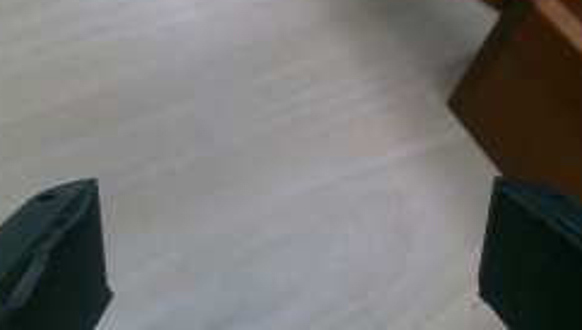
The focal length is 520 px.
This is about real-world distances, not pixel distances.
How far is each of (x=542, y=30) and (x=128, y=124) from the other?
0.125 metres

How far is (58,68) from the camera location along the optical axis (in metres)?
0.177

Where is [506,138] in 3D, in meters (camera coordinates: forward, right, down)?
(0.172, 0.068, -0.008)

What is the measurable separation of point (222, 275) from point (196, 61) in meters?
0.081

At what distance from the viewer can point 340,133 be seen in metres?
0.179

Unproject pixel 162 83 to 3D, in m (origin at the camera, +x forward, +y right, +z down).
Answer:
(0.180, -0.045, -0.029)

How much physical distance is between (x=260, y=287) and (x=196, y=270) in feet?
0.063

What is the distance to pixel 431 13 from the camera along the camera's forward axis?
217 millimetres

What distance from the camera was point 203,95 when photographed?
180 millimetres

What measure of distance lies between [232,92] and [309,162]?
37 mm

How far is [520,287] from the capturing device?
0.292 ft

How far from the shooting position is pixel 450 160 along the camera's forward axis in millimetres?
180

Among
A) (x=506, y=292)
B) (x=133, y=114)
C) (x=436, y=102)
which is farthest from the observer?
(x=436, y=102)

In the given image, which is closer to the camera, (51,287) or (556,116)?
(51,287)

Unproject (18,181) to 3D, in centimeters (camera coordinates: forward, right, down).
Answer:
(15.3, -8.4, 0.5)

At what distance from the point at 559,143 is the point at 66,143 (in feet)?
0.488

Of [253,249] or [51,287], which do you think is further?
[253,249]

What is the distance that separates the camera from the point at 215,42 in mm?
193

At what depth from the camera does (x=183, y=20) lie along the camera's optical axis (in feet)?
0.645

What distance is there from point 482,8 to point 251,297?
155 millimetres

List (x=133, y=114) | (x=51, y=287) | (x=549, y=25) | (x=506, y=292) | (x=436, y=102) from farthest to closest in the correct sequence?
(x=436, y=102) → (x=133, y=114) → (x=549, y=25) → (x=506, y=292) → (x=51, y=287)

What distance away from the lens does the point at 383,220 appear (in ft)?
0.538

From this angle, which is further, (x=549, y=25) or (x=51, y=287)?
(x=549, y=25)
